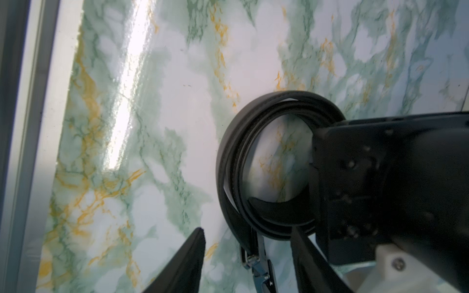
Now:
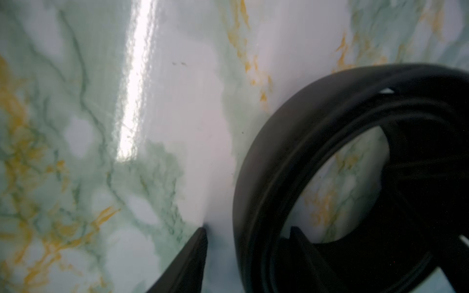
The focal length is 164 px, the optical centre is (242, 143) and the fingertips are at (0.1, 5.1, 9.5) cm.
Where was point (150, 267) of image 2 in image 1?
[160, 215]
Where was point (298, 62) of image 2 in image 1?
[253, 86]
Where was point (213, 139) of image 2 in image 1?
[204, 128]
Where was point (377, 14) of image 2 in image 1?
[295, 62]
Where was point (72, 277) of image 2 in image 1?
[109, 219]
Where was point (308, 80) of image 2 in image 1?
[260, 96]
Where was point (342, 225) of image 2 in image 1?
[289, 190]
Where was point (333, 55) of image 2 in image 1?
[273, 82]
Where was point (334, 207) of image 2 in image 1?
[283, 176]
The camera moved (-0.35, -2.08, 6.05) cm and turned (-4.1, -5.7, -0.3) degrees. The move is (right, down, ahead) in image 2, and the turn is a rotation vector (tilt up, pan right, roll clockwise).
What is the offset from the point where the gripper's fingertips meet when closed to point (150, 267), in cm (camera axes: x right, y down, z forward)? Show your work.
Match in image 1: (160, 215)
Lens distortion: small
Without the rotation = (160, 215) rotated by (4.1, 5.7, 0.3) degrees = (181, 198)
Shift in y = 198 − 267 = -69 px
Pixels from centre = 198 − 143 = 55 px
Depth = (focal length × move down − pixels from centre × move ahead) / shift = (164 × (-2.08) − 55 × 6.05) / (-69) = (-341.12 − 332.75) / (-69) = -673.87 / (-69) = 9.8 cm
Right of the camera ≈ -5.6 cm
Down from the camera ≈ 6.9 cm
Offset = (right, down, depth) − fingertips = (-5.6, 6.9, 9.8) − (0.1, 5.1, 9.5) = (-5.7, 1.8, 0.3) cm
Would the fingertips close on that exact spot? no
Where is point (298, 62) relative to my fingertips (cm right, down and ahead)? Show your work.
Match in image 1: (253, 86)
Lens distortion: small
Without the rotation = (253, 86) rotated by (4.1, 5.7, 0.3) degrees = (270, 72)
Shift in x = 270 − 298 = -28 px
Pixels from centre = 270 − 242 = 28 px
Depth = (focal length × move right − pixels from centre × move ahead) / shift = (164 × (-0.35) − 28 × 6.05) / (-28) = (-57.4 − 169.4) / (-28) = -226.8 / (-28) = 8.1 cm
Right of the camera ≈ 2.7 cm
Down from the camera ≈ -3.7 cm
Offset = (right, down, depth) − fingertips = (2.7, -3.7, 8.1) − (0.1, 5.1, 9.5) = (2.6, -8.8, -1.4) cm
Would the fingertips close on that exact spot? no
